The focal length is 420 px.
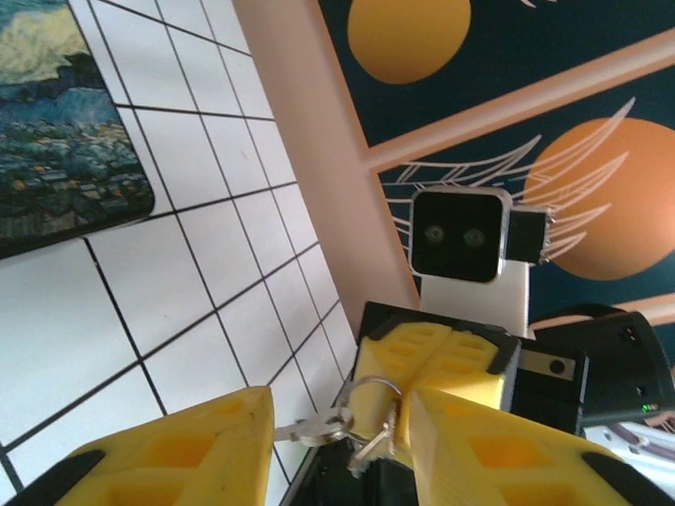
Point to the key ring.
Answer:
(377, 389)

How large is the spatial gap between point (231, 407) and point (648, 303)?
0.721m

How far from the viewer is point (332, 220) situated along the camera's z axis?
0.720m

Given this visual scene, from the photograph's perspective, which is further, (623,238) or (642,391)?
(623,238)

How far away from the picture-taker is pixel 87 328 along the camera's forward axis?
27.8cm

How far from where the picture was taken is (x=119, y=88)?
1.195 ft

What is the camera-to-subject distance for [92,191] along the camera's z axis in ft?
0.687

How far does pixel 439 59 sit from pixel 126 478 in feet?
2.203

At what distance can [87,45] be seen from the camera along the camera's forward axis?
232 mm

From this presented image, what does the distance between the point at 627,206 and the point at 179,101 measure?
607 mm

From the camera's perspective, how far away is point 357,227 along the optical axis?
71.3cm

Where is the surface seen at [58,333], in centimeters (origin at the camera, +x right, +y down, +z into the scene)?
(-17.4, 4.9, 26.0)

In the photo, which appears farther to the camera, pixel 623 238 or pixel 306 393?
pixel 623 238

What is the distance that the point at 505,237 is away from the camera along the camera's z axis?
7.29 inches

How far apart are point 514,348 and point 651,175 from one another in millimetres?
578

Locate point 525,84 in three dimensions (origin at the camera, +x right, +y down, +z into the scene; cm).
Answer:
(27.2, -24.4, 59.2)

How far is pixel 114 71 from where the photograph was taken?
363 millimetres
